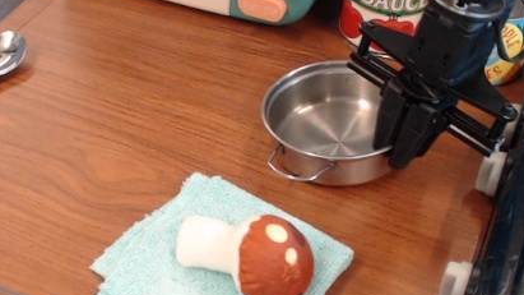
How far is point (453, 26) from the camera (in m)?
0.402
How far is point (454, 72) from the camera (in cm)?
41.7
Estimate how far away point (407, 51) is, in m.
0.438
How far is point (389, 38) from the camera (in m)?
0.445
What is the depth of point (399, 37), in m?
0.449
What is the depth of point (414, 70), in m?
0.427
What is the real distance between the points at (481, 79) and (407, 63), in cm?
4.2
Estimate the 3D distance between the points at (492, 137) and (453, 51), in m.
0.052
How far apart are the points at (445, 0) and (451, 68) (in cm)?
3.8
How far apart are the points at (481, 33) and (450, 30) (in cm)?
2.0
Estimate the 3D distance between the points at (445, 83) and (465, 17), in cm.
4.2
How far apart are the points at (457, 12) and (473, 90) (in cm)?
5.1
